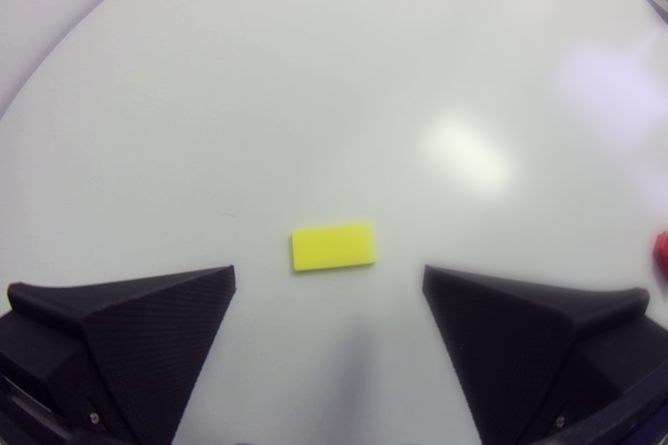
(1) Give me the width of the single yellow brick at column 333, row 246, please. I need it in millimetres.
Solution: 22mm
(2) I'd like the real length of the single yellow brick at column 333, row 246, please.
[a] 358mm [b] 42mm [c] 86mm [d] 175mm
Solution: b
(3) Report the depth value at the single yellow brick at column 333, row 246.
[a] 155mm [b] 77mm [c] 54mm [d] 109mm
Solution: a
